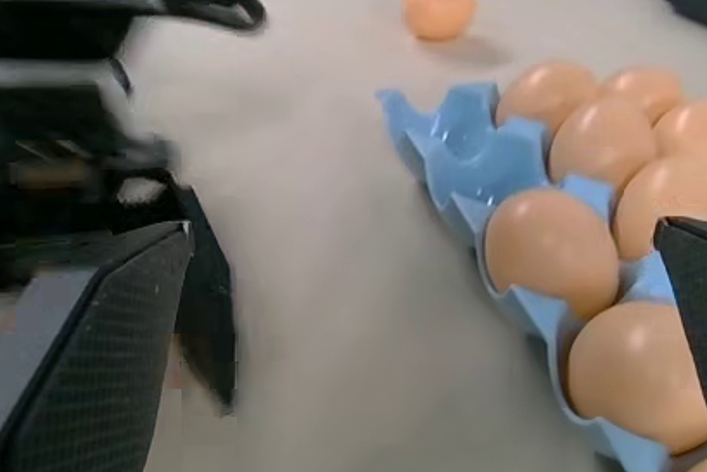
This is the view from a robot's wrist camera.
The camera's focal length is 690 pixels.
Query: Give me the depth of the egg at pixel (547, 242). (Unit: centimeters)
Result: I'd say 22.3 centimeters.
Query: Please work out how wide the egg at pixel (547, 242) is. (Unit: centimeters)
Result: The egg at pixel (547, 242): about 4.4 centimeters.
